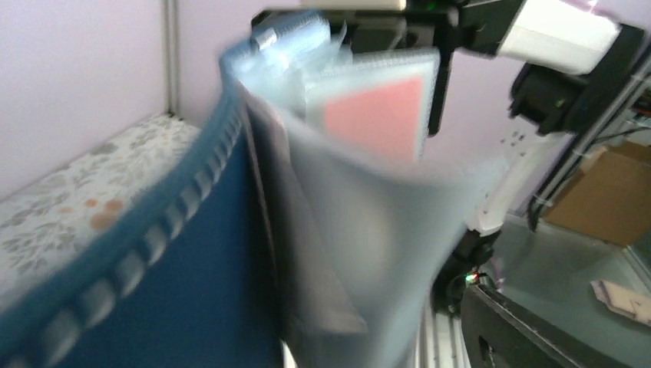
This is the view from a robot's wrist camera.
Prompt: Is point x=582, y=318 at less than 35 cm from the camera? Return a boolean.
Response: False

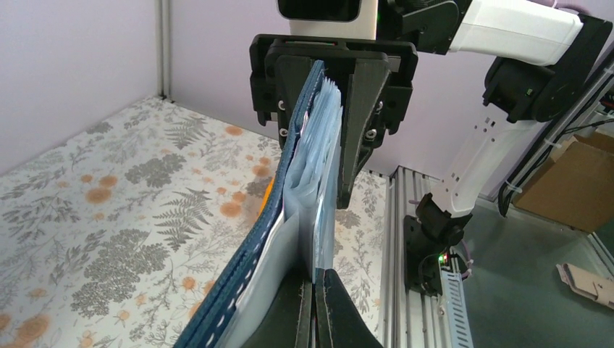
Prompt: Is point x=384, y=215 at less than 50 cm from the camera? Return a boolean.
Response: False

